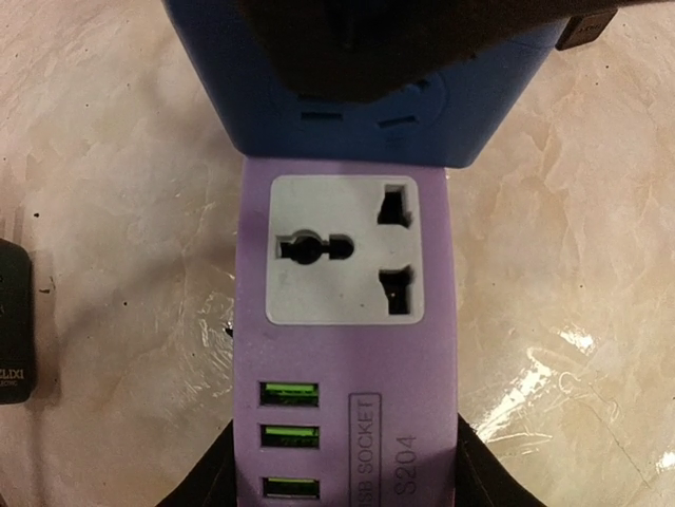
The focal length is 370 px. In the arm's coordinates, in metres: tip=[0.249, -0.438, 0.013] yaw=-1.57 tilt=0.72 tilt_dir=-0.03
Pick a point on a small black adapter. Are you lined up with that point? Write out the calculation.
Small black adapter: pixel (19, 284)
Spot straight below the gripper: (343, 438)
Error right in the picture ≈ -0.114 m
Error up in the picture ≈ 0.042 m
Picture right, in the arm's axes = (cos(yaw), sin(yaw)) = (cos(-1.57), sin(-1.57)) = (0.001, -1.000)
Picture up, in the arm's axes = (-sin(yaw), cos(yaw)) = (1.000, 0.001)
Move = error right × picture right + error up × picture up = -0.114 × (0.001, -1.000) + 0.042 × (1.000, 0.001) = (0.042, 0.114) m
New position = tip + move = (0.249, -0.438) + (0.042, 0.114) = (0.291, -0.324) m
Distance to move = √(0.042² + 0.114²) = 0.121 m
Lined up (within 0.02 m)? 0.121 ≥ 0.02, so no
